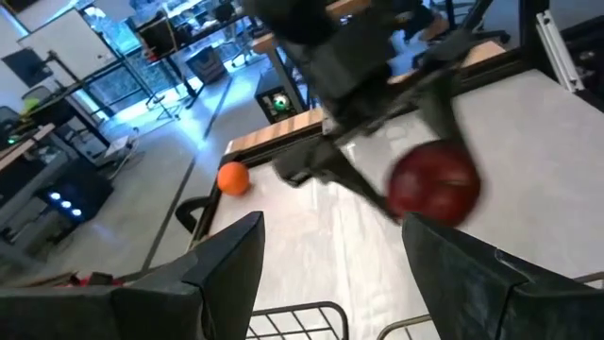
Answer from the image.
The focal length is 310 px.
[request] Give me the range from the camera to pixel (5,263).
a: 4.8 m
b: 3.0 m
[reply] b
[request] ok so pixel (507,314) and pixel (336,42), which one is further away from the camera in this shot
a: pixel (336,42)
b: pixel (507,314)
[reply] a
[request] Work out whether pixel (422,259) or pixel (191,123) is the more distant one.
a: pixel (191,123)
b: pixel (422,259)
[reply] a
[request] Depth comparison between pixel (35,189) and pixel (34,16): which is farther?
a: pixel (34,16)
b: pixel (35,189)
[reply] a
